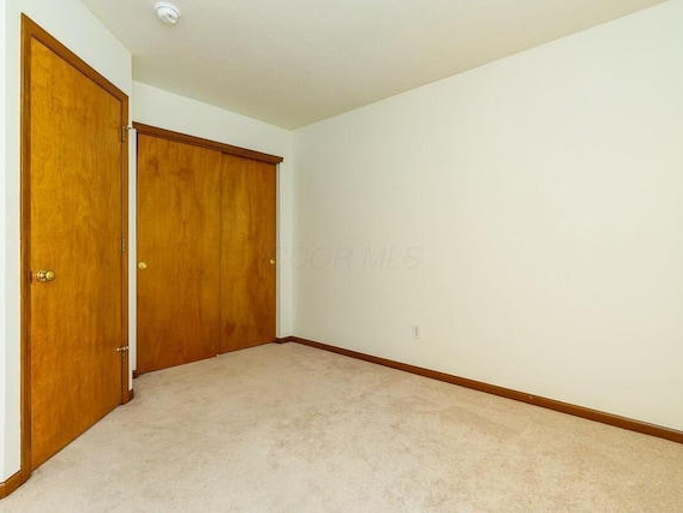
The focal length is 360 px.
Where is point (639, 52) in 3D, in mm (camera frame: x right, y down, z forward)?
(1757, -1204, 2114)

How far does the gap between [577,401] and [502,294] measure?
817 mm

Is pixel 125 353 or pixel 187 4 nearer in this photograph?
pixel 187 4

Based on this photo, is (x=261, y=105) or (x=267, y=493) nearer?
(x=267, y=493)

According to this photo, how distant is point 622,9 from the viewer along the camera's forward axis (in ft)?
6.81

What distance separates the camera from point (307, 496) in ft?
5.10

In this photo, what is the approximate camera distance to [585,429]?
7.06ft

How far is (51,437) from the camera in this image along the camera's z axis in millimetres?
1851

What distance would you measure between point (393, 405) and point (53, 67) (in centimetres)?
279

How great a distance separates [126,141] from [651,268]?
344cm

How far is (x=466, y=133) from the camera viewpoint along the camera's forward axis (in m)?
2.86

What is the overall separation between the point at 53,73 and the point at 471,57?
2.60 m

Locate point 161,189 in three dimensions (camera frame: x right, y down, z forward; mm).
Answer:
(-1627, -608, 3263)

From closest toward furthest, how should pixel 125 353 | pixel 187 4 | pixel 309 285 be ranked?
pixel 187 4 → pixel 125 353 → pixel 309 285

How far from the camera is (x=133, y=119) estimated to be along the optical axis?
3.04 m

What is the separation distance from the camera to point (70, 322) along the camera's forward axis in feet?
6.53

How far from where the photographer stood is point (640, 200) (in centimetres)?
213

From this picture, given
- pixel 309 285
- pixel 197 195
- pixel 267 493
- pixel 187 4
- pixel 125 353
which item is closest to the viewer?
pixel 267 493

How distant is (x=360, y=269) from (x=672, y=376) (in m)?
2.39

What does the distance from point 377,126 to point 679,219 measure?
2368 millimetres

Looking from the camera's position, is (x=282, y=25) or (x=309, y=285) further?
(x=309, y=285)

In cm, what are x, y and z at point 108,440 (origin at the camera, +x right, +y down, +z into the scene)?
(-130, 103, 202)

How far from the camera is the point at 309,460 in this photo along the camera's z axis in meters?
1.82
